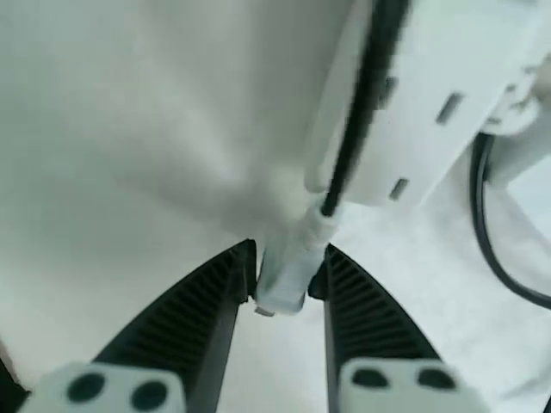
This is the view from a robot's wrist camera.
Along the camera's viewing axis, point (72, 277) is 0.135 m out.
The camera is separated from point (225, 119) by 0.099 m.
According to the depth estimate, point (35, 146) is 0.105 m from the camera.
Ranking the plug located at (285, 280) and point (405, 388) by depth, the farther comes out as the plug located at (285, 280).
